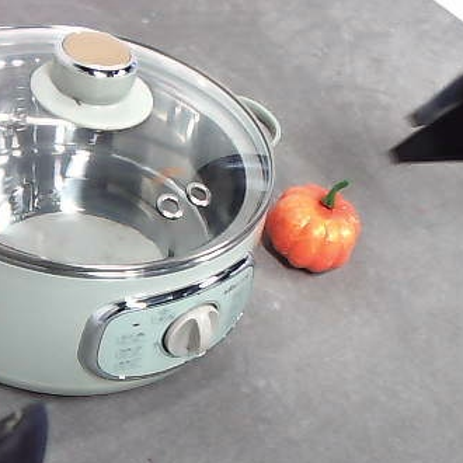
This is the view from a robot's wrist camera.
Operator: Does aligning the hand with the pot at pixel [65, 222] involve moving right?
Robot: Nope.
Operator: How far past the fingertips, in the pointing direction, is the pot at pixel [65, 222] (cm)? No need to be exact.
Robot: 39 cm.
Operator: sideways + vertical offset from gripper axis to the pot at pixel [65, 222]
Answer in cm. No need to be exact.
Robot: 16 cm to the left, then 6 cm down.
